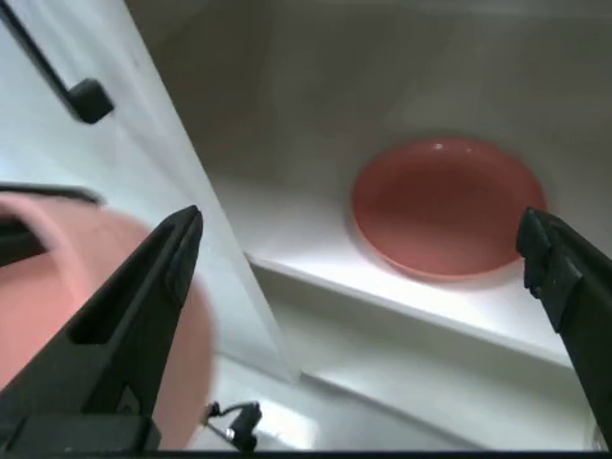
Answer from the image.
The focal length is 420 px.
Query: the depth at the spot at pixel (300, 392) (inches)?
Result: Roughly 27.7 inches
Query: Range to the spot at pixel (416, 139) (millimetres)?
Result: Roughly 420 millimetres
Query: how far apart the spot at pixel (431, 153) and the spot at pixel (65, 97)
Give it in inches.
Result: Roughly 12.0 inches
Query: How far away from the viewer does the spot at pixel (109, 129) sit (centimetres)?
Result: Roughly 28.6 centimetres
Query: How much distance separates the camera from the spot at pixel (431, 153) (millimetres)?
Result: Roughly 406 millimetres
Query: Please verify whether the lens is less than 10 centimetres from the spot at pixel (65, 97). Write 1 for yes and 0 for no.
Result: 0
